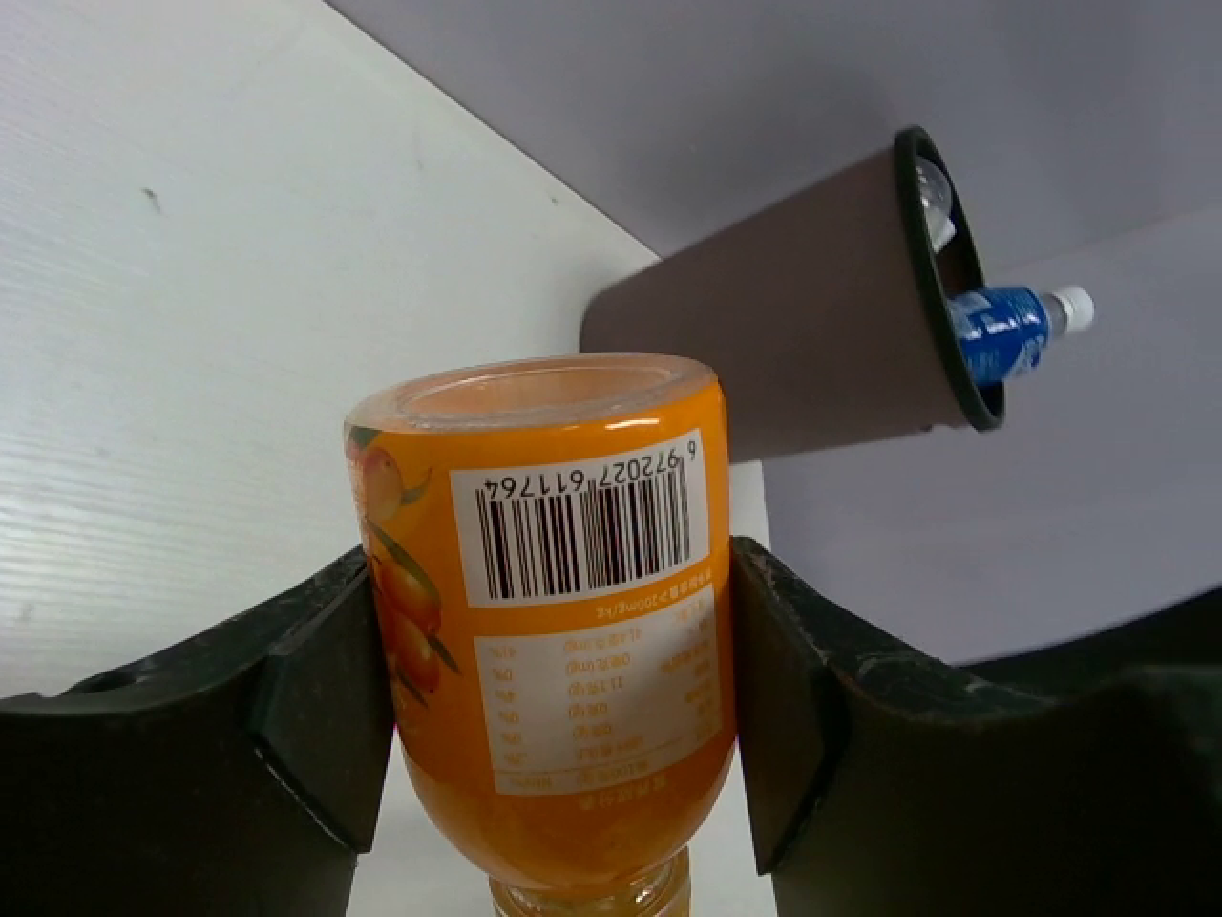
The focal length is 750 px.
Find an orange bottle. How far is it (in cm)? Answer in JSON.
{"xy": [545, 497], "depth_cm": 9.8}
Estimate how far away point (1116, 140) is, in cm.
55.9
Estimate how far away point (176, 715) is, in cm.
6.4
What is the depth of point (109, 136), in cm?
30.7
